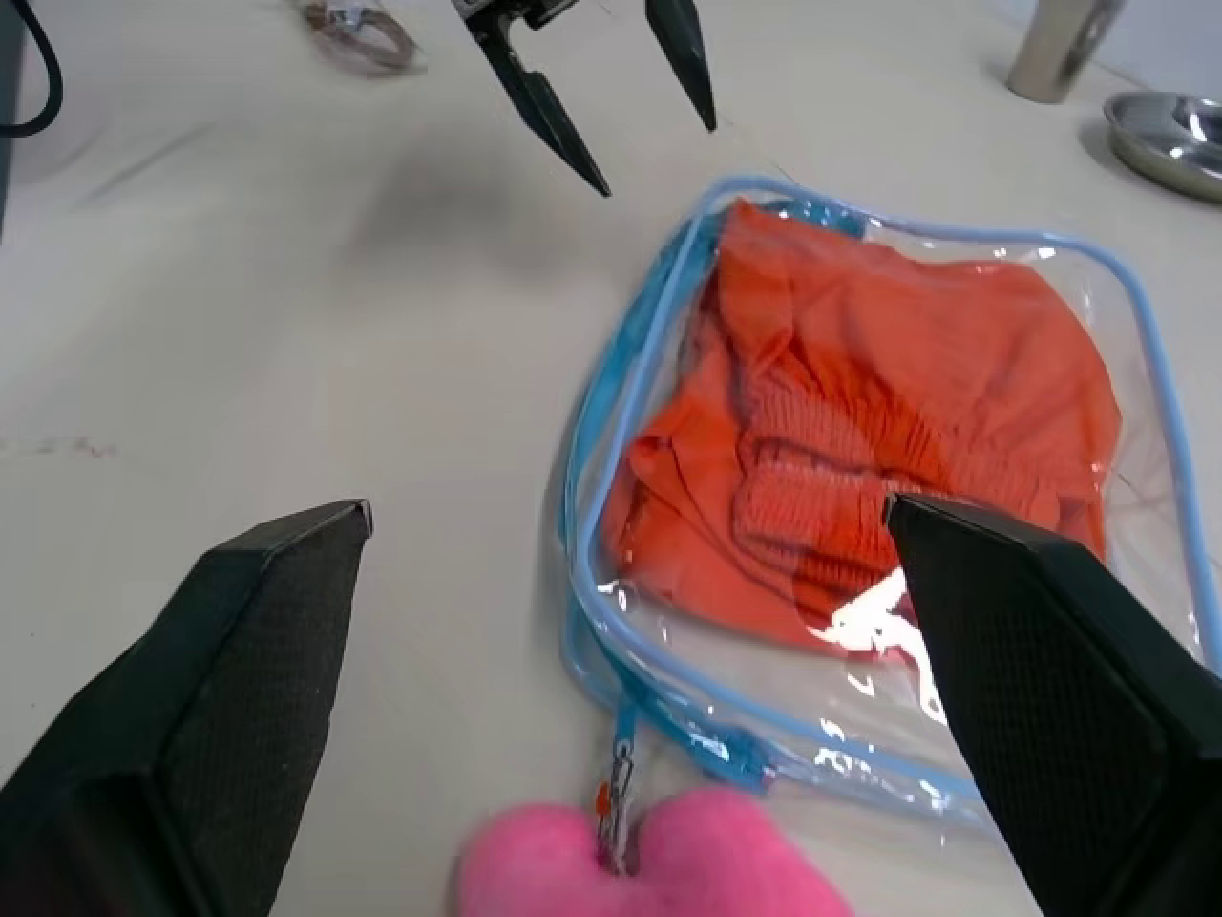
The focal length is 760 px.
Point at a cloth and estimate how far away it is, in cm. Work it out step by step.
Pixel: (854, 373)
Opposite edges: (670, 400), (1100, 498)
Size in the image = √((1100 − 670)² + (498 − 400)²) = 441 px
Real size ≈ 14.8 cm
Depth = focal length × real size ÷ size in the image = 760 × 14.8 ÷ 441 = 25.5 cm
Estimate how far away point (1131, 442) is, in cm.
32.2
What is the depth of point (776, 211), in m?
0.330
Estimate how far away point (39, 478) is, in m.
0.244
